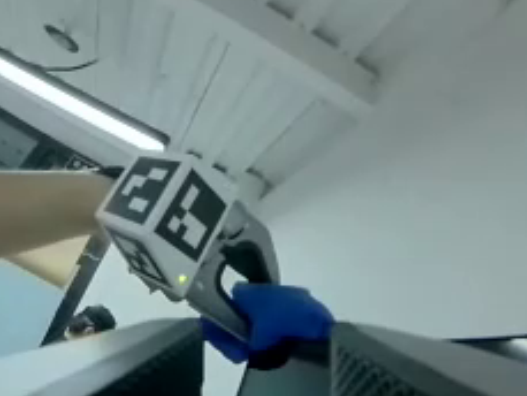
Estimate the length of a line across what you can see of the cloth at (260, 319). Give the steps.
Actual size ≈ 8.2 cm
Edges: (232, 289), (291, 351)
Size in the image = √((291 - 232)² + (351 - 289)²) = 86 px
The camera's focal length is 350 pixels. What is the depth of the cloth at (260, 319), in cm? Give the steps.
Depth = focal length · actual size / size in the image = 350 · 8.2 / 86 = 33.4 cm
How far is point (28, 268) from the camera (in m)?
2.198
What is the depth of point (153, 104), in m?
2.246
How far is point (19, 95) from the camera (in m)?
2.407
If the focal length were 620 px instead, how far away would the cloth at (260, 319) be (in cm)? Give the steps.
Depth = focal length · actual size / size in the image = 620 · 8.2 / 86 = 59.1 cm
